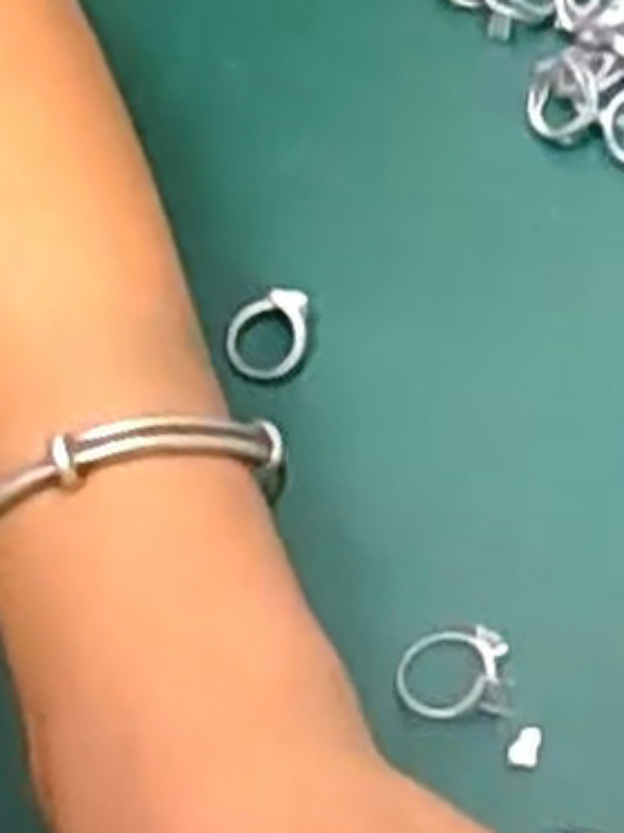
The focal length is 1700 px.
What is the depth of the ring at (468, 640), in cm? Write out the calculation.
Edge pixels: (394, 674), (501, 674)
Physical size ≈ 2.3 cm
Size in pixels = 501 - 394 = 107 px
Distance from the camera = focal length · physical size / size in pixels = 1700 · 2.3 / 107 = 36.5 cm
